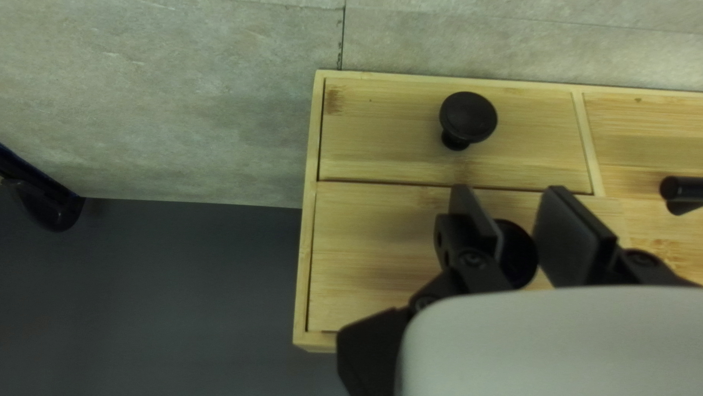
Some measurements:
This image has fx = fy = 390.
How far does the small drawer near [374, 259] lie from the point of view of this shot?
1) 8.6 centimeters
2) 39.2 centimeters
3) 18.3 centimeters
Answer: 3)
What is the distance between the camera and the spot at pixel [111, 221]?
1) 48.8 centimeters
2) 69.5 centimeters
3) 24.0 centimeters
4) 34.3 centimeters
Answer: 1)
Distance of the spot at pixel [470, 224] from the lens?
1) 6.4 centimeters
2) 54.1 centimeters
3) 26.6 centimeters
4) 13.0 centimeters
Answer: 4)
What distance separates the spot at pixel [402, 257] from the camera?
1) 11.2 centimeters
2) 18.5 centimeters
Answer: 2)
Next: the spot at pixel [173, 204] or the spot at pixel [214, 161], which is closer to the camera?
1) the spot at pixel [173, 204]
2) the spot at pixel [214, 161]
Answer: 2)
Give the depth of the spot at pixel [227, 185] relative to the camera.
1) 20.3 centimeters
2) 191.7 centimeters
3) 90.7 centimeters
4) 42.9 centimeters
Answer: 4)
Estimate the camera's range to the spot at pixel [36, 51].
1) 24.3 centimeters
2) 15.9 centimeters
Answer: 1)
